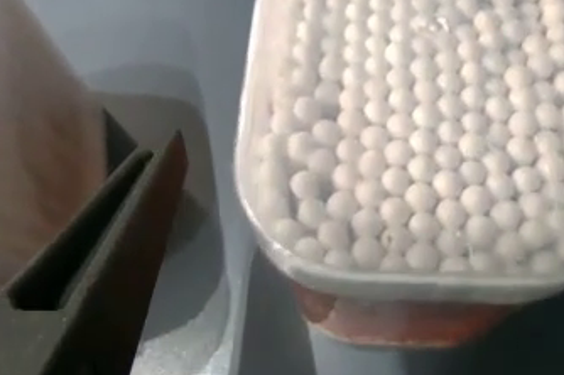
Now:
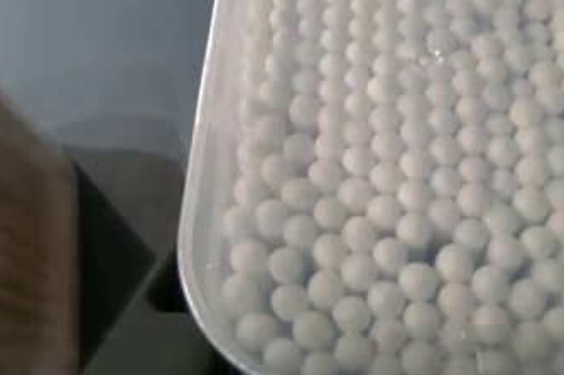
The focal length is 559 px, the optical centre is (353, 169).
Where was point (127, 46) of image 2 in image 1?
[147, 4]
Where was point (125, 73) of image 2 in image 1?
[146, 28]
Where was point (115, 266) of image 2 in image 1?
hidden
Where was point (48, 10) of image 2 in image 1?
out of view
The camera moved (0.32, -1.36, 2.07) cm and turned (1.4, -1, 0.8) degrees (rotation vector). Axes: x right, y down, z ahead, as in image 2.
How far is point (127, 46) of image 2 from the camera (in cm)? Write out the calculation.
Match in image 1: (147, 4)
Lens distortion: small
Corrected for the turn = (147, 4) rotated by (-1.4, 1, -0.8) degrees = (157, 23)
Parallax in x = 157 - 127 = 30 px
Pixels from centre = 157 - 353 = -196 px
Depth = (focal length * move right - pixels from centre * move ahead) / parallax = (559 * 0.32 - (-196) * 2.07) / 30 = (178.88 - (-405.72)) / 30 = 584.6 / 30 = 19.5 cm
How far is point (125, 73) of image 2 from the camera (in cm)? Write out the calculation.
Match in image 1: (146, 28)
Lens distortion: small
Corrected for the turn = (146, 28) rotated by (-1.4, 1, -0.8) degrees = (156, 46)
Parallax in x = 156 - 125 = 31 px
Pixels from centre = 156 - 353 = -197 px
Depth = (focal length * move right - pixels from centre * move ahead) / parallax = (559 * 0.32 - (-197) * 2.07) / 31 = (178.88 - (-407.79)) / 31 = 586.67 / 31 = 18.9 cm
